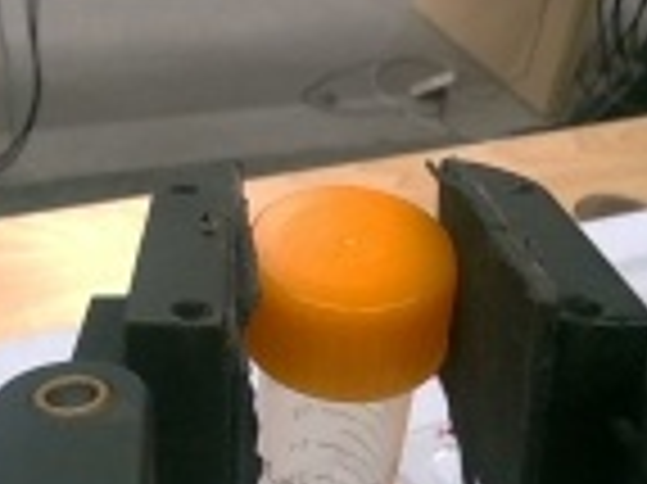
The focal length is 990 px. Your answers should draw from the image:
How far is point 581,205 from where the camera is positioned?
498 millimetres

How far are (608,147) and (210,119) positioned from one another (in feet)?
4.451

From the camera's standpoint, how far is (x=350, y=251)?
0.103 m

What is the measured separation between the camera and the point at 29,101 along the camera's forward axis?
5.854 ft

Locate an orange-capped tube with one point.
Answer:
(337, 436)

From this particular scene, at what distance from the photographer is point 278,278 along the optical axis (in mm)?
99

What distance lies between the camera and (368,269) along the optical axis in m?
0.101

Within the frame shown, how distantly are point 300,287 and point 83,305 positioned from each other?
12.16 inches

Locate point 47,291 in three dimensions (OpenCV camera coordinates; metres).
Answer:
(-0.114, 0.020, 0.395)

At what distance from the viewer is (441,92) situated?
204.9 centimetres

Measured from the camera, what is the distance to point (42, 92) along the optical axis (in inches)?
72.95

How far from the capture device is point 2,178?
1.605 m

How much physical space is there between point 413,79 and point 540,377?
204.4cm

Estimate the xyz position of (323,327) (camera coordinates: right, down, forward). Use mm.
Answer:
(0, 8, 96)
